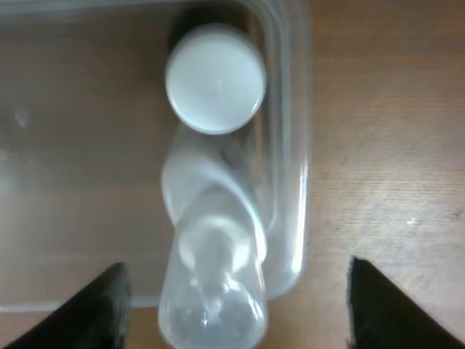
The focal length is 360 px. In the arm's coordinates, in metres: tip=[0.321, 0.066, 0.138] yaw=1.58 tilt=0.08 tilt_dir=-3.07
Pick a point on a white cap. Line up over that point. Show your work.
White cap: pixel (214, 66)
Going straight down, the gripper lands at: (227, 127)
Offset right in the image ≈ -0.004 m
Offset up in the image ≈ 0.052 m
Image right, in the arm's axes = (cos(yaw), sin(yaw)) = (cos(1.58), sin(1.58)) = (-0.009, 1.000)
Image up, in the arm's axes = (-sin(yaw), cos(yaw)) = (-1.000, -0.009)
Move = offset right * image right + offset up * image up = -0.004 * (-0.009, 1.000) + 0.052 * (-1.000, -0.009) = (-0.052, -0.004) m
Target = tip + move = (0.321, 0.066) + (-0.052, -0.004) = (0.269, 0.062) m
Length of the move = sqrt((-0.052)^2 + (-0.004)^2) = 0.052 m
Lined up before the move (within 0.02 m)? 0.052 >= 0.02, so no
